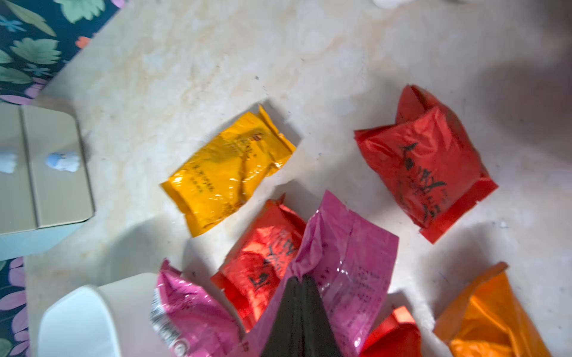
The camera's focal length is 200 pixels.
The true width of the yellow sachet at (x=215, y=182) is 2.2 inches.
A ruler laid along the yellow sachet at (x=215, y=182) would read about 4.0 inches.
Looking through the camera, the orange tea bag at (x=483, y=325) is about 4.3 inches away.
